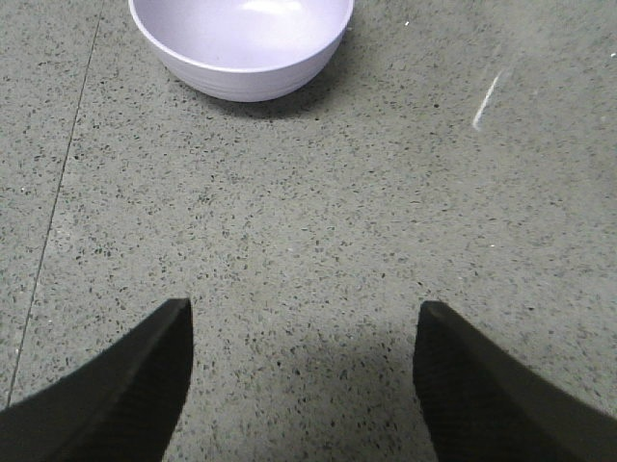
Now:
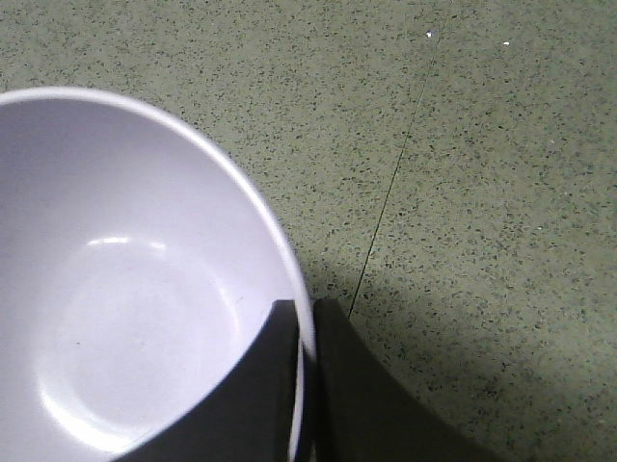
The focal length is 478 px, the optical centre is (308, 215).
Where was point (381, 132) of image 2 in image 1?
[73, 19]
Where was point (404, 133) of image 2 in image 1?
[97, 16]
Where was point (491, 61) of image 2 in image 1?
out of view
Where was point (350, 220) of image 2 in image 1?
[52, 100]
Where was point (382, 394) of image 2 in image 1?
on the gripper
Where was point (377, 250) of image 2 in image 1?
[84, 118]
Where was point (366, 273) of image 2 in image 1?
[76, 140]
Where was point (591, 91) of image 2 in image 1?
out of view
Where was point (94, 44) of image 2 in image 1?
out of view
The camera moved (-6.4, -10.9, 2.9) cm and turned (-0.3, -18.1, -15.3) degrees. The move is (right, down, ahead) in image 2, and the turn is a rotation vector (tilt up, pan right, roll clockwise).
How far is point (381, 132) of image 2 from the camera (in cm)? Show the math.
Match in image 1: (73, 19)
Lens distortion: small
Corrected for the turn = (73, 19) rotated by (0.3, 18.1, 15.3) degrees = (292, 0)
Disparity in y = 0 - 132 = -132 px
Pixels from centre = 0 - 215 = -215 px
Depth = (focal length × move down - pixels from centre × move ahead) / disparity = (478 × (-10.9) - (-215) × 2.9) / (-132) = (-5210.2 - (-623.5)) / (-132) = -4586.7 / (-132) = 34.7 cm
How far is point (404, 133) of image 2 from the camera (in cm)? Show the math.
Match in image 1: (97, 16)
Lens distortion: small
Corrected for the turn = (97, 16) rotated by (0.3, 18.1, 15.3) degrees = (313, 0)
Disparity in y = 0 - 133 = -133 px
Pixels from centre = 0 - 215 = -215 px
Depth = (focal length × move down - pixels from centre × move ahead) / disparity = (478 × (-10.9) - (-215) × 2.9) / (-133) = (-5210.2 - (-623.5)) / (-133) = -4586.7 / (-133) = 34.5 cm
